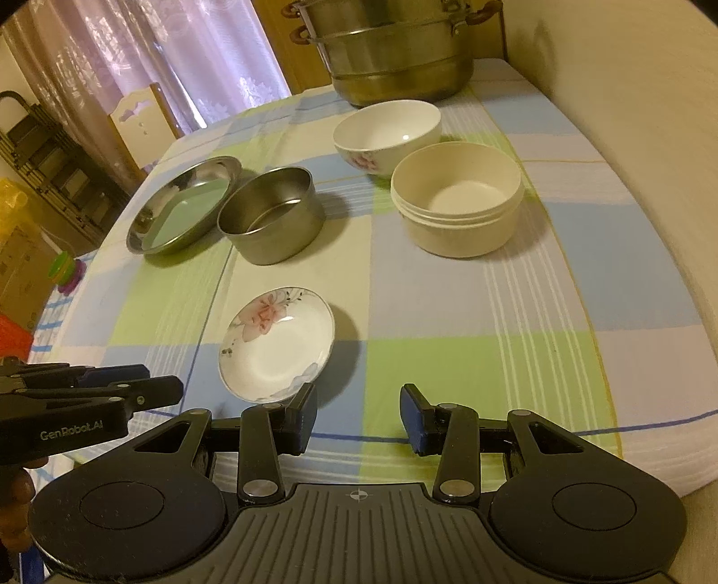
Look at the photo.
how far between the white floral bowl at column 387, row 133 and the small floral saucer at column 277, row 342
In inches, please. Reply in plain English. Straight-line distance, the white floral bowl at column 387, row 133 to the small floral saucer at column 277, row 342: 10.9 inches.
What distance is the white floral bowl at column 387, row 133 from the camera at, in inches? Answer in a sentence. In this image, the depth of the white floral bowl at column 387, row 133 is roughly 14.4 inches.
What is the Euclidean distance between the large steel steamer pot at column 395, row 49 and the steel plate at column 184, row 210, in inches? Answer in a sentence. Taking depth into account, the large steel steamer pot at column 395, row 49 and the steel plate at column 184, row 210 are 16.1 inches apart.
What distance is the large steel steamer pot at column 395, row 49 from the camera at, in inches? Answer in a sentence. Seen from the camera, the large steel steamer pot at column 395, row 49 lies at a depth of 14.6 inches.
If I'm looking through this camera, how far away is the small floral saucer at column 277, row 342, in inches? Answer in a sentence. In this image, the depth of the small floral saucer at column 277, row 342 is roughly 11.0 inches.
